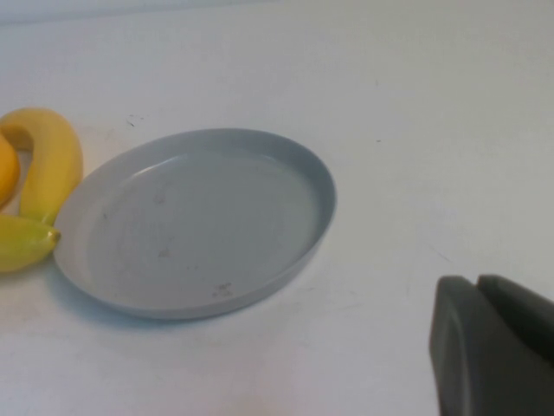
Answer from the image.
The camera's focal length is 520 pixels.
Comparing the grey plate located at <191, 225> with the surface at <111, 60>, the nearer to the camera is the grey plate located at <191, 225>.
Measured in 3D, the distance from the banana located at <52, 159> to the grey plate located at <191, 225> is 117 mm.
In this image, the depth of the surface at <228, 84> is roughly 532 mm.
